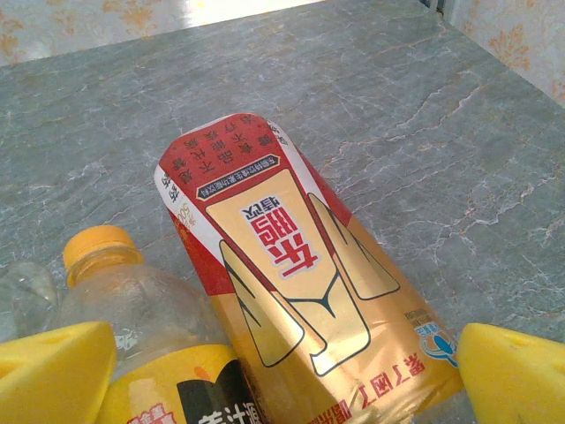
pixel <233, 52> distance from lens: 34.2 centimetres.
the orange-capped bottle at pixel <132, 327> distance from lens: 11.2 centimetres.
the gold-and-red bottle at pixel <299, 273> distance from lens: 10.7 centimetres.
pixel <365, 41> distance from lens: 33.1 centimetres.
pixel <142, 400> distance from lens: 9.1 centimetres.
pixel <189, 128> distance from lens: 26.9 centimetres.
